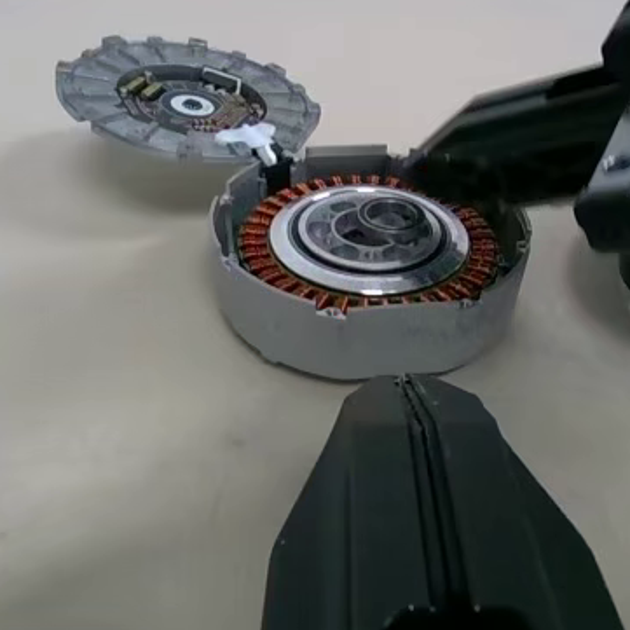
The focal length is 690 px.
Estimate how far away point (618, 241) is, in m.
0.118
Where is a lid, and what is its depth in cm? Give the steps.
Pixel: (156, 93)
Edge pixels: (57, 84), (320, 112)
Span in the image = sqrt((320 - 57)^2 + (112 - 84)^2) = 264 px
Real span ≈ 9.2 cm
Depth = focal length * real span / span in the image = 690 * 9.2 / 264 = 24.0 cm
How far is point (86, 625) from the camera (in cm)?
13.4
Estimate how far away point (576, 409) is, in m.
0.186
